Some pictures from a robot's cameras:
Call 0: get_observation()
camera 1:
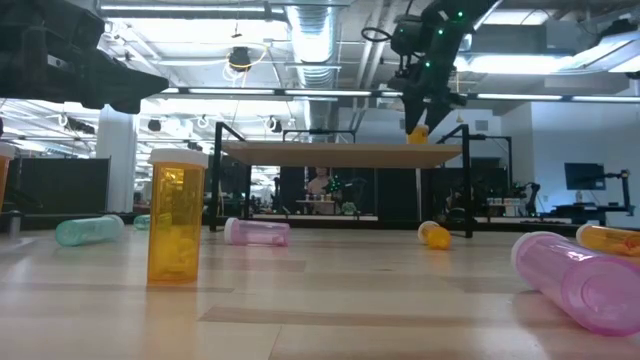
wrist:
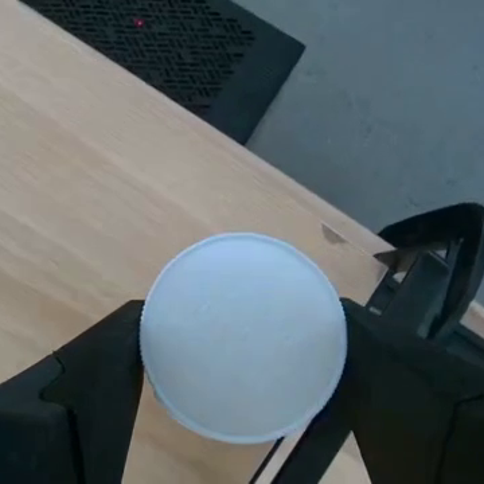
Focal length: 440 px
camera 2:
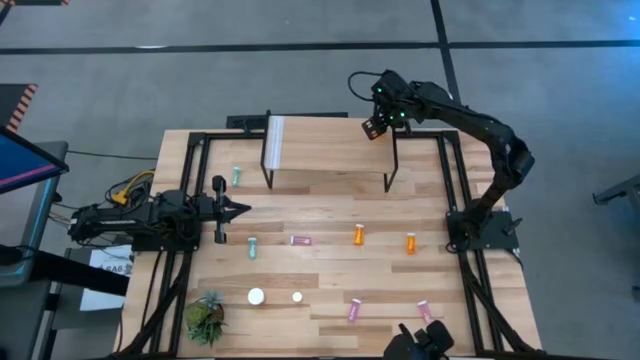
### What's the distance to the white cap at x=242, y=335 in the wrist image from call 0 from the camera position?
8.9 cm.

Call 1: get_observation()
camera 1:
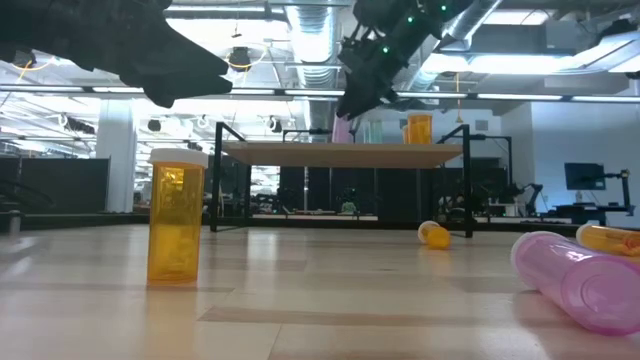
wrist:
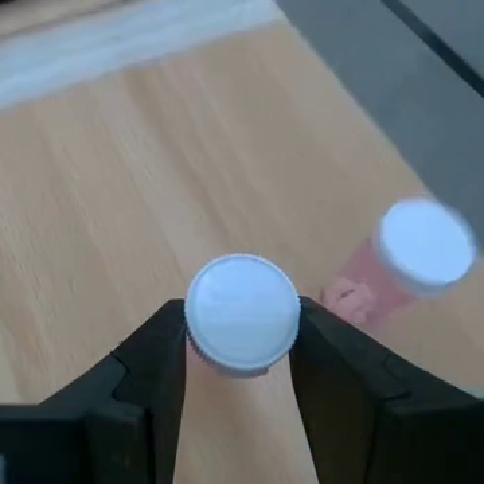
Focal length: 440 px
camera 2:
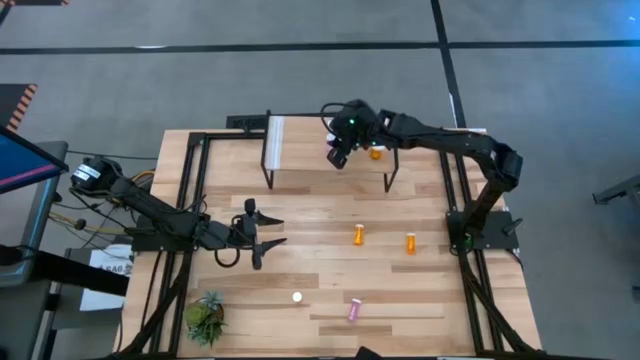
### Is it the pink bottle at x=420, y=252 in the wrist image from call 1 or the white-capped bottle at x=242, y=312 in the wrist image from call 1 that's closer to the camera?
The white-capped bottle.

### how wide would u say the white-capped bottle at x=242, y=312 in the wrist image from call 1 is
2.6 cm.

